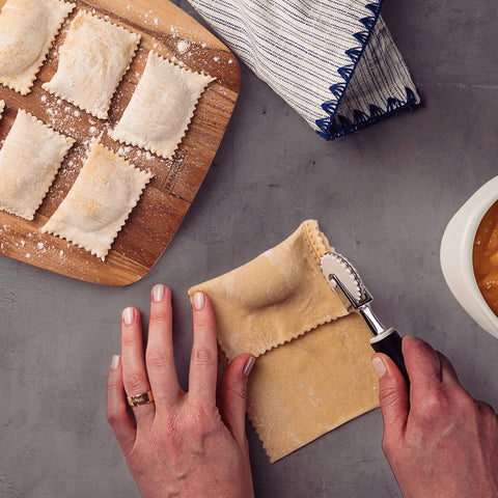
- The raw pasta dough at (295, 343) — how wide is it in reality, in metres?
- 0.108 m
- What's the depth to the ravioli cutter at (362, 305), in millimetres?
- 505 mm
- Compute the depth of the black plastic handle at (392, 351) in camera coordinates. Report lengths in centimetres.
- 49.2 cm
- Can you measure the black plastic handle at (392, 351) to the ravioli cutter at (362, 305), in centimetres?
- 3.7 cm
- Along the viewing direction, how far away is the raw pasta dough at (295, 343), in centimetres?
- 55.3 cm
